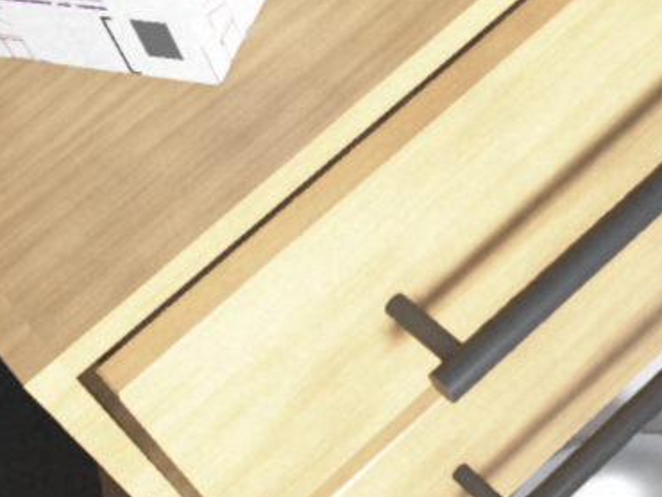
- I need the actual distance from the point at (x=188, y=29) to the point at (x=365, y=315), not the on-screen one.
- Close to 0.096 m.
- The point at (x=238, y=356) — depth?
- About 0.308 m from the camera.
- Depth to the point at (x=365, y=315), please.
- Close to 0.338 m.
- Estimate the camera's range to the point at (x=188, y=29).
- Roughly 0.300 m.
